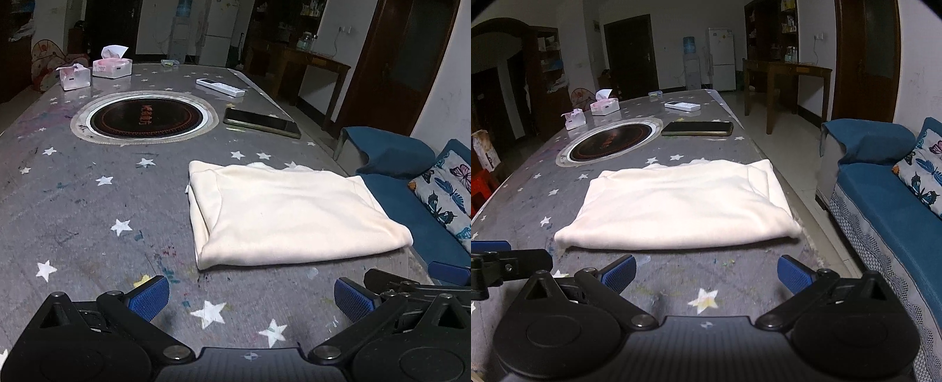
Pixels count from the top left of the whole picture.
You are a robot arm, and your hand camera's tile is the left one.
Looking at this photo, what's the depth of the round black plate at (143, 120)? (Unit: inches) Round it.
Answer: It's about 19 inches away.
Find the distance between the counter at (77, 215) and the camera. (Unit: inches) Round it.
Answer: It's about 10 inches away.
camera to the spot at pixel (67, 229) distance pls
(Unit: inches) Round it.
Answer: Close to 9 inches.
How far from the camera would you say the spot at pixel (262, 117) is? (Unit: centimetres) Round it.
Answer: Depth: 56 centimetres.
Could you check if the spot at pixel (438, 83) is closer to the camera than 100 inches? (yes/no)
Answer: Yes.
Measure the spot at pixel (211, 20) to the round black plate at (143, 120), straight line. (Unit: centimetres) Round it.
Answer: I get 427 centimetres.
